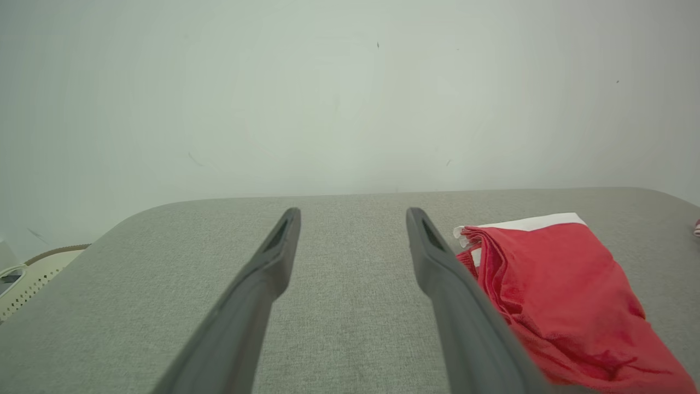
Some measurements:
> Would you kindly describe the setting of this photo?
A flat grey surface stands in front of a plain pale wall.
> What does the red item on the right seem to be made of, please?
Soft fabric
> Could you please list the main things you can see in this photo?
Gripper fingers, folded cloth, covered surface, basket-like object, wall
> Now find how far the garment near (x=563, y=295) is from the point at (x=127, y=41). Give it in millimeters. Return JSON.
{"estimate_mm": 723}
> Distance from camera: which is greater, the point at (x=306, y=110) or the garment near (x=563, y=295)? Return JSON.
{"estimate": "point at (x=306, y=110)"}
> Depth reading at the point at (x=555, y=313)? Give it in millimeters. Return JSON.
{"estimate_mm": 183}
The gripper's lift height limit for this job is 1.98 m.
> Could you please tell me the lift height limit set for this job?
1.98 m
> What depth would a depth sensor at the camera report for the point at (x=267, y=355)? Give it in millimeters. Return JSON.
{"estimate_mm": 199}
